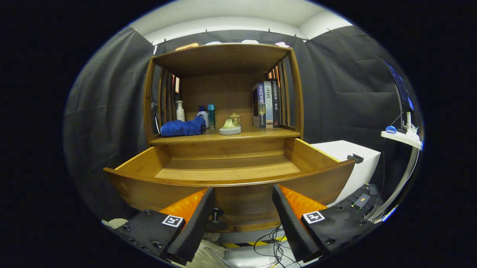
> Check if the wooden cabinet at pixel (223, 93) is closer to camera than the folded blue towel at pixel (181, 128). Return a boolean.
False
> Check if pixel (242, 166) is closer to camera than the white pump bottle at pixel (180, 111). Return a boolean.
True
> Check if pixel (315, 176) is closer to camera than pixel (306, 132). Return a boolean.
True
